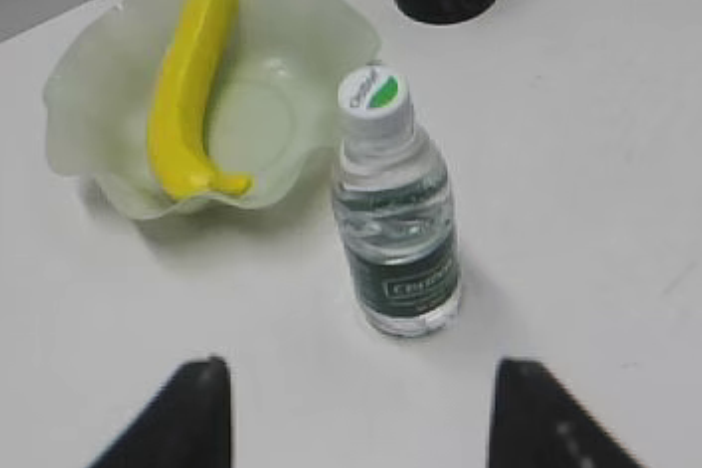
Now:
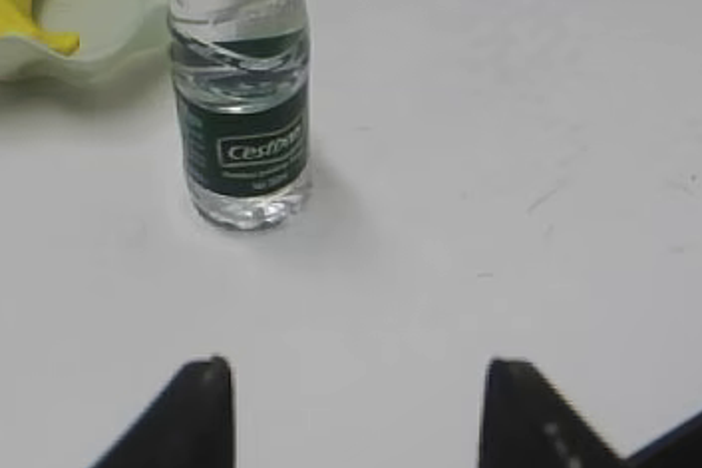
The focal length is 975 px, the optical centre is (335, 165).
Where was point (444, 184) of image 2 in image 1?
[582, 275]
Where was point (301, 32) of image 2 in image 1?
[443, 197]
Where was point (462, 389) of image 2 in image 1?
out of view
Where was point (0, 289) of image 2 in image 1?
hidden
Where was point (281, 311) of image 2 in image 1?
[452, 413]
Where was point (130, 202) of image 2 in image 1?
[311, 318]
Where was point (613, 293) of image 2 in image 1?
out of view
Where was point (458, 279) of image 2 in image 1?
[604, 371]
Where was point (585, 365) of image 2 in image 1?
out of view
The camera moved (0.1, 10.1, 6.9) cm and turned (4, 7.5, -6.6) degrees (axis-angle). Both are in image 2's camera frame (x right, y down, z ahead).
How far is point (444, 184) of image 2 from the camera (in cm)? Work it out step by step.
In image 1: (582, 275)
Lens distortion: small
Corrected for the turn = (582, 275) rotated by (-4, -7.5, 6.6) degrees = (434, 361)
Parallax in y = 361 − 184 = 177 px
Pixels from centre = 361 − 165 = 196 px
Depth = (focal length × move down − pixels from centre × move ahead) ÷ parallax = (975 × 10.1 − 196 × 6.9) ÷ 177 = (9847.5 − 1352.4) ÷ 177 = 8495.1 ÷ 177 = 48.0 cm
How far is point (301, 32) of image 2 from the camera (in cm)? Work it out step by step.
In image 1: (443, 197)
Lens distortion: small
Corrected for the turn = (443, 197) rotated by (-4, -7.5, 6.6) degrees = (307, 270)
Parallax in y = 270 − 32 = 238 px
Pixels from centre = 270 − 165 = 105 px
Depth = (focal length × move down − pixels from centre × move ahead) ÷ parallax = (975 × 10.1 − 105 × 6.9) ÷ 238 = (9847.5 − 724.5) ÷ 238 = 9123 ÷ 238 = 38.3 cm
